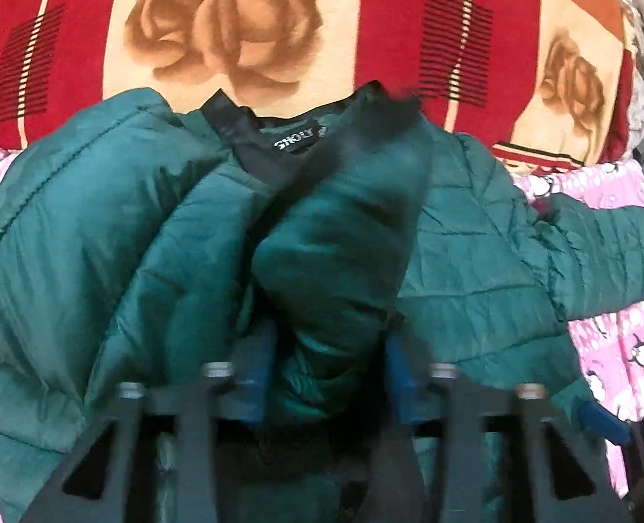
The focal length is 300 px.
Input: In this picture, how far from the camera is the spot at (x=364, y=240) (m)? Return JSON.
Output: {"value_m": 0.080}
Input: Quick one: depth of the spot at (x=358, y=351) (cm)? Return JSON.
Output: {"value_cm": 9.4}
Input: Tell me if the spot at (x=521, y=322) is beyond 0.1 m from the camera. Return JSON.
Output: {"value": true}
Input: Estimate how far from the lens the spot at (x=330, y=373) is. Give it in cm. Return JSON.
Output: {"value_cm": 9.7}
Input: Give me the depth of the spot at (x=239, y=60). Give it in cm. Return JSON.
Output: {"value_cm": 23.2}
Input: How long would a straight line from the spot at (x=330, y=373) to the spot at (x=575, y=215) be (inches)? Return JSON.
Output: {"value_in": 13.2}
